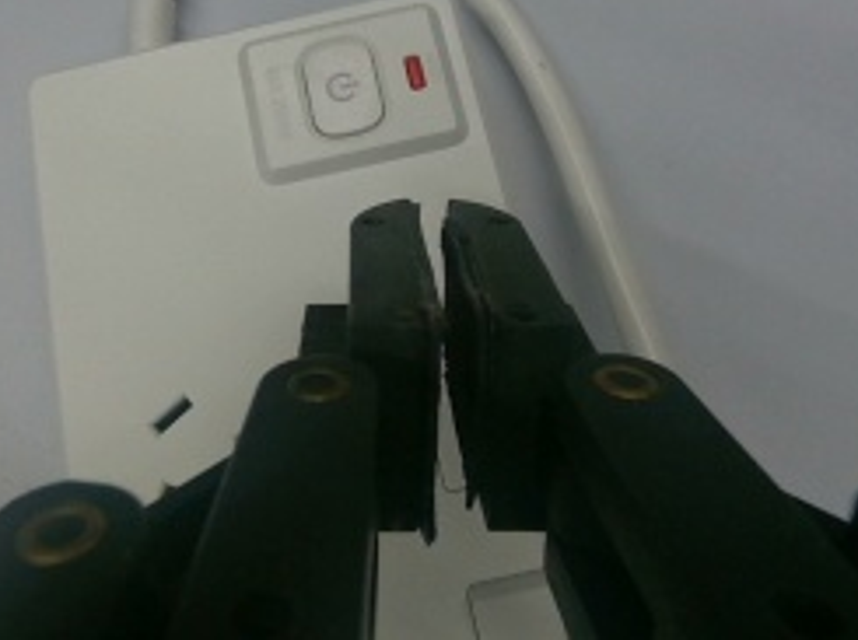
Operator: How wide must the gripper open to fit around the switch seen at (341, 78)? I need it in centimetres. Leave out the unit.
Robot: 1.3
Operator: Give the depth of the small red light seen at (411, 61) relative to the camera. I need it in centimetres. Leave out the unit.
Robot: 14.0
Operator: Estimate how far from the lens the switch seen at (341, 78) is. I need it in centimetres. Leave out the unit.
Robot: 14.0
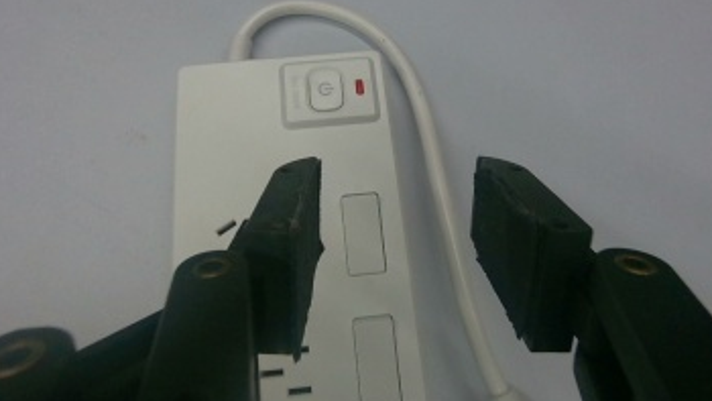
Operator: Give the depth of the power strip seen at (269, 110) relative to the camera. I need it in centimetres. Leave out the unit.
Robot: 17.5
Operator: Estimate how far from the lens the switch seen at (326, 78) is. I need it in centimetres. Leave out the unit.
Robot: 17.7
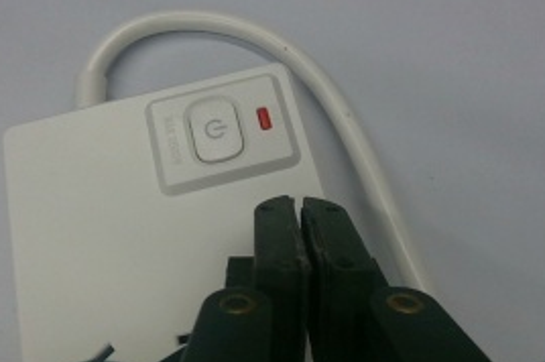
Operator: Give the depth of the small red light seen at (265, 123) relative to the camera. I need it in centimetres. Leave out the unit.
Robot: 12.0
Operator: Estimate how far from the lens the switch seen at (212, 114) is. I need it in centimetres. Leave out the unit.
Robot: 12.1
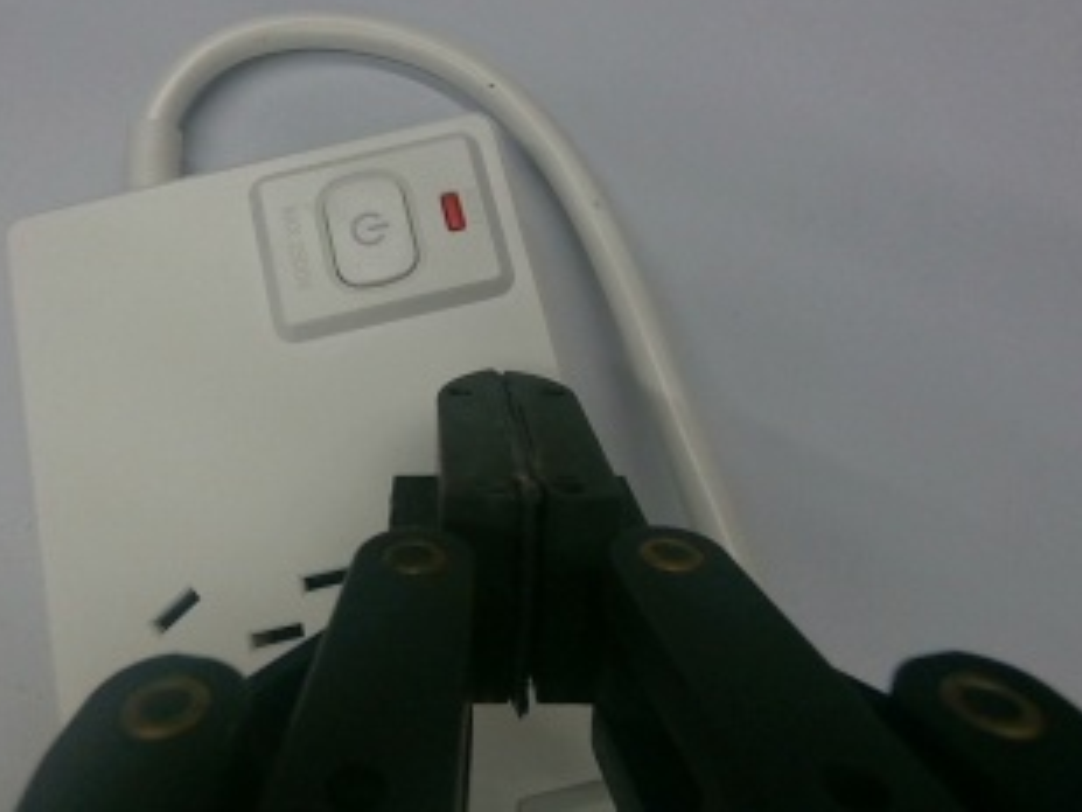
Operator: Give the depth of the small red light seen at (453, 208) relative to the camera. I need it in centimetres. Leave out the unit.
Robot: 12.2
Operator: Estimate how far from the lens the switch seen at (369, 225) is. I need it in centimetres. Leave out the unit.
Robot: 12.1
